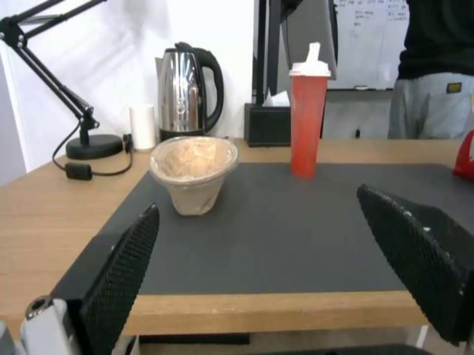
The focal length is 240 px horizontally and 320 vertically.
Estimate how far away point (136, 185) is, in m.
0.502
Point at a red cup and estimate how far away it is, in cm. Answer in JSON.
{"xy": [308, 89], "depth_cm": 49.6}
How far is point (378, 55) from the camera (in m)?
2.515
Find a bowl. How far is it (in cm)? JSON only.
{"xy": [191, 165], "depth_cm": 49.6}
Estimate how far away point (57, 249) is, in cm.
31.9
